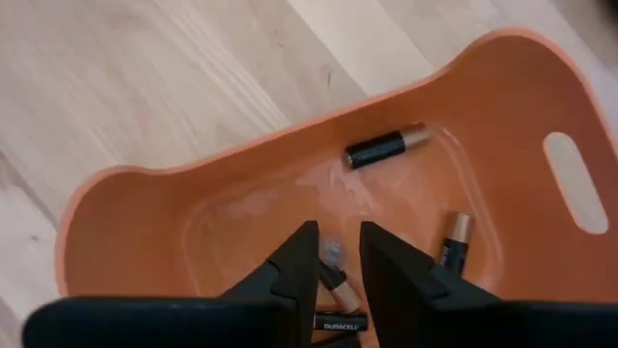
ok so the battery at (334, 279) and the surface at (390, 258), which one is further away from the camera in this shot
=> battery at (334, 279)
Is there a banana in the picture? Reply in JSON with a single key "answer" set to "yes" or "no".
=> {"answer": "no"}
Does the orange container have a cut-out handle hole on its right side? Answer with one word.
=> Yes
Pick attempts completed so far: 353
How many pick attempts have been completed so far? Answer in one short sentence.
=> So far, 353 pick attempts have been completed.
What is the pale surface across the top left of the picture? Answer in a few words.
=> a light wood-look surface
